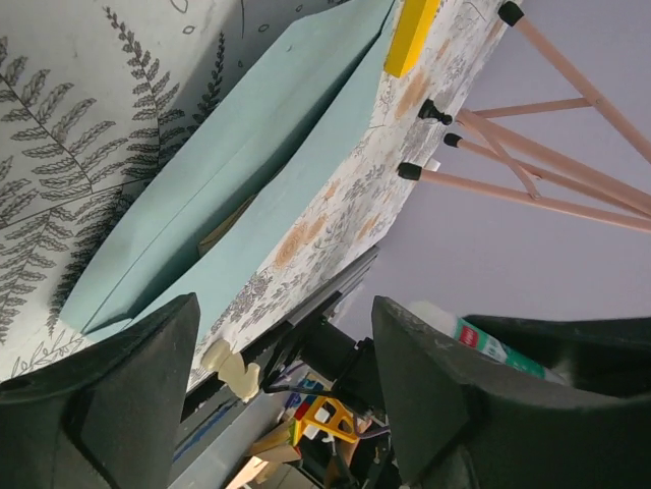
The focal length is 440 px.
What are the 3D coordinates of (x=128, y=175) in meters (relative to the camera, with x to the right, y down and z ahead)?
(-0.060, -0.021, 0.129)

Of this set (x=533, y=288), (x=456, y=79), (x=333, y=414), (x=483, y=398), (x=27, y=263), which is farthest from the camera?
(x=333, y=414)

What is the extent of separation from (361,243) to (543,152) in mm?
253

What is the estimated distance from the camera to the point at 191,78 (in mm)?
131

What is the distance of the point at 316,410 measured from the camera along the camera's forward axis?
1013 mm

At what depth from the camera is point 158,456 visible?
10.0cm

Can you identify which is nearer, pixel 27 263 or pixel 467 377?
pixel 467 377

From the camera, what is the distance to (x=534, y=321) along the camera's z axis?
0.658 feet

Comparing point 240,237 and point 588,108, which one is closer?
point 240,237

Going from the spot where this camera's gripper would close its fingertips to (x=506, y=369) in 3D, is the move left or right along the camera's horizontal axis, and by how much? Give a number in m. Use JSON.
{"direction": "right", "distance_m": 0.050}

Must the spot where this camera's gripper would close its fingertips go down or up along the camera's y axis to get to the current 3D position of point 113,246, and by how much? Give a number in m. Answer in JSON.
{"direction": "up", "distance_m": 0.020}

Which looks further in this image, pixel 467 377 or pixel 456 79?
pixel 456 79

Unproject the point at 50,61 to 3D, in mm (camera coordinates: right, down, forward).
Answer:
(-59, -39, 89)

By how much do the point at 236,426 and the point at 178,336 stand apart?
48.2 cm

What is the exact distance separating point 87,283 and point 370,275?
0.77 meters

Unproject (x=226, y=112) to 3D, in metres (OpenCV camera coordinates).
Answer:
(-0.035, -0.047, 0.153)

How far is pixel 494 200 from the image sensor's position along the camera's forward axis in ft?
2.52

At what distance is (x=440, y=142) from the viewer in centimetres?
75.5

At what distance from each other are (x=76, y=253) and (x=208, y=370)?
0.606 feet

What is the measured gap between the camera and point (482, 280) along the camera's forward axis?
2.643 ft

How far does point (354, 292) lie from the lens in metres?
0.85

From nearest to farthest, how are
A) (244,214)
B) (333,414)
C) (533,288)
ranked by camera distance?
(244,214), (533,288), (333,414)

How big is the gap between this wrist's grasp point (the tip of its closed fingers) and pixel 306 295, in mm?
335

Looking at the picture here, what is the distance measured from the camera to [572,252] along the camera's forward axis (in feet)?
2.44

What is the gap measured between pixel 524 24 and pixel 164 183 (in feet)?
1.74

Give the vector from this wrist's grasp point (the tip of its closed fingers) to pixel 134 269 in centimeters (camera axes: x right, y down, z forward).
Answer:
(-5.6, -1.1, 0.9)

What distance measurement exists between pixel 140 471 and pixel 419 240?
77.4 centimetres
